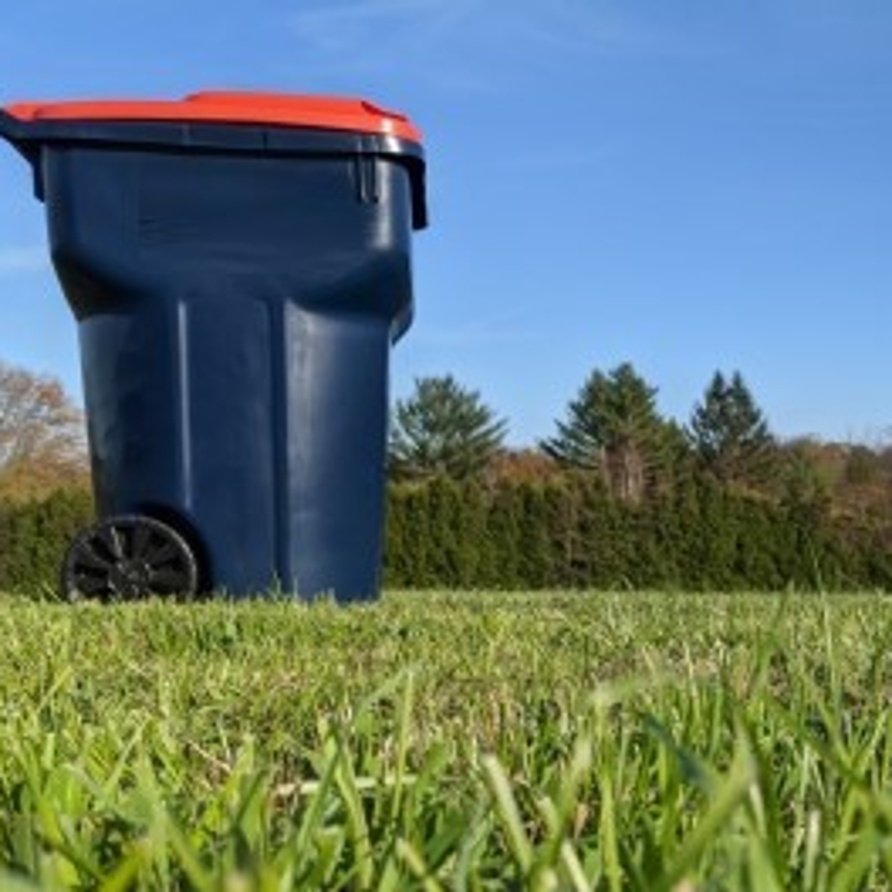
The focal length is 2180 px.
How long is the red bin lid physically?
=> 2.9 ft.
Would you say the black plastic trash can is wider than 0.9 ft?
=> Yes.
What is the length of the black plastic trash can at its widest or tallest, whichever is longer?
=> 3.5 ft.
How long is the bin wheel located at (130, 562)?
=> 0.9 ft.
